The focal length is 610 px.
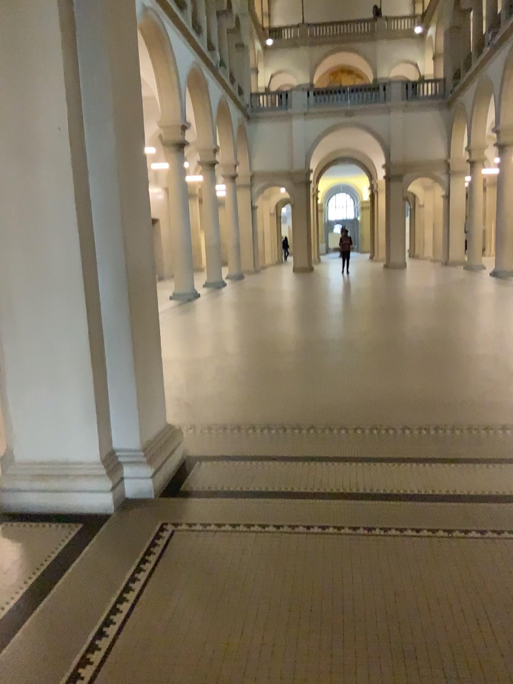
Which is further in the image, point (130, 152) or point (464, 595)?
point (130, 152)

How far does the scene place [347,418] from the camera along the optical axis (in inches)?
188

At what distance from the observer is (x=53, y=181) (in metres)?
3.34

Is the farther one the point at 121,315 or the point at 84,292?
the point at 121,315

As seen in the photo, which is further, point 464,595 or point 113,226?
point 113,226

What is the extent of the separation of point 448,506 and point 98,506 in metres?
1.97

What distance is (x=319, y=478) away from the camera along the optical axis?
385cm

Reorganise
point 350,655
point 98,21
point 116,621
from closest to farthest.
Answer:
point 350,655 < point 116,621 < point 98,21

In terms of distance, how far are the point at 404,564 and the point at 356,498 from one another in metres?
0.74

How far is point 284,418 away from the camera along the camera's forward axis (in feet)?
16.0

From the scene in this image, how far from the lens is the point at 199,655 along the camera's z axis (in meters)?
2.23

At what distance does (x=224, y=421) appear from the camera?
4.89 m

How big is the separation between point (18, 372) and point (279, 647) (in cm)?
216

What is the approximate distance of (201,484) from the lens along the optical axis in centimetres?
386

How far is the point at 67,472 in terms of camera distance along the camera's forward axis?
3.58m

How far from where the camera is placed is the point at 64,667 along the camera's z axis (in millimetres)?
2226

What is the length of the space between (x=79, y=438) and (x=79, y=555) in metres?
0.76

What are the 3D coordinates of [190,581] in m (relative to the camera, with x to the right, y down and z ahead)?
(-0.30, 1.09, 2.76)

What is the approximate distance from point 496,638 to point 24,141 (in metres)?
3.27

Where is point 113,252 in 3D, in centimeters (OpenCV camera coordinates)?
(-87, -54, 368)

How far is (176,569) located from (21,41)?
9.33 feet

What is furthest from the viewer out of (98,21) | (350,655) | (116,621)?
(98,21)

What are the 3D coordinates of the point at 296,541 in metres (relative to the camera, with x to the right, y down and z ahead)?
(0.20, 1.01, 3.09)
